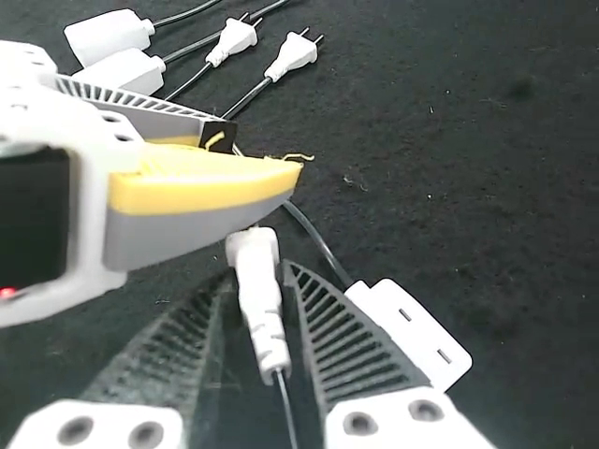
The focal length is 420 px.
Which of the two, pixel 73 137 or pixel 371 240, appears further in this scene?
pixel 371 240

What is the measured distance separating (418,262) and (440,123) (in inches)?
3.78

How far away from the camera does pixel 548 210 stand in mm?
222

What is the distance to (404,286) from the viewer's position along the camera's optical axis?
0.667 feet

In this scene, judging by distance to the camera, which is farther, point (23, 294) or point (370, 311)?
point (370, 311)

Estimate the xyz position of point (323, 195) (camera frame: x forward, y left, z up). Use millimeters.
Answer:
(234, -16, 13)

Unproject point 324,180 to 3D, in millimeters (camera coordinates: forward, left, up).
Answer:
(239, -17, 21)

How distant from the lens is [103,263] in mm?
93

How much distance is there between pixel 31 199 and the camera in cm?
8.0

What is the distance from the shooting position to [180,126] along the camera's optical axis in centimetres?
13.6

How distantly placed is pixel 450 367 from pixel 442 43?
8.93 inches

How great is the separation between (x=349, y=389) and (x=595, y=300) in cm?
17.1

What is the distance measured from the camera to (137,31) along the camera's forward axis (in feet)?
0.956

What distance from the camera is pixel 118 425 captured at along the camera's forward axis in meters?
0.071

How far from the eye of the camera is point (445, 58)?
28.9 centimetres

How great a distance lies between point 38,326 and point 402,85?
24.6 centimetres

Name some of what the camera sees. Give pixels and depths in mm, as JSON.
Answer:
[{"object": "held plug", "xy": [260, 310], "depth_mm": 114}]

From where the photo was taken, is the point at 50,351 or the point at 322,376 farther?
the point at 50,351
